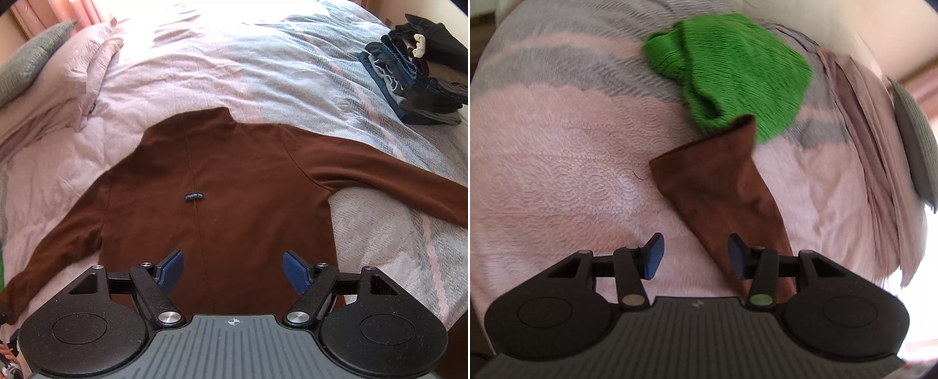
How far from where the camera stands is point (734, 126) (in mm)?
158

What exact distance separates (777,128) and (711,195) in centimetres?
14.2

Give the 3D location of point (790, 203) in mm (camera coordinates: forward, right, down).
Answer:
(266, 114, 16)

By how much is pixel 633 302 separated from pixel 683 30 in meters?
0.238

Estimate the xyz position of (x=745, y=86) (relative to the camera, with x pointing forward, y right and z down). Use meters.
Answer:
(0.213, 0.047, -0.113)

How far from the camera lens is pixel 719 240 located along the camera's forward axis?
7.05 inches

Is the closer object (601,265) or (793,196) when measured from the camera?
(601,265)

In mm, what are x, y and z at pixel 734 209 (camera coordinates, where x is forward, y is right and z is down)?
(181, 27, 16)

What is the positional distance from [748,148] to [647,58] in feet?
0.505

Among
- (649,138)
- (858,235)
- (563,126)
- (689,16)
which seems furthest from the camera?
(858,235)

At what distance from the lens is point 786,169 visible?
282 millimetres

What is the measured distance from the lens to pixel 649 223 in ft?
0.530

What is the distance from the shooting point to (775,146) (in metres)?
0.282

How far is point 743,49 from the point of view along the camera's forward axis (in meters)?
0.205

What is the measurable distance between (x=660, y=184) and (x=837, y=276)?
13.8cm

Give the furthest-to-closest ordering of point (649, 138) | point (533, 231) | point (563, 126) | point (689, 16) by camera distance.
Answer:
point (689, 16) > point (649, 138) > point (563, 126) > point (533, 231)

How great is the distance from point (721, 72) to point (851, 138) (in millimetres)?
484

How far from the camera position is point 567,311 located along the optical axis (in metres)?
0.049

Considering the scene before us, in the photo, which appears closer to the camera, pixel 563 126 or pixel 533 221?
pixel 533 221

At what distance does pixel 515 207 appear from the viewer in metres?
0.106

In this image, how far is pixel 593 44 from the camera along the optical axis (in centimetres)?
17.3

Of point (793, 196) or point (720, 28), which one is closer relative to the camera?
point (720, 28)

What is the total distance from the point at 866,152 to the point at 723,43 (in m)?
0.504
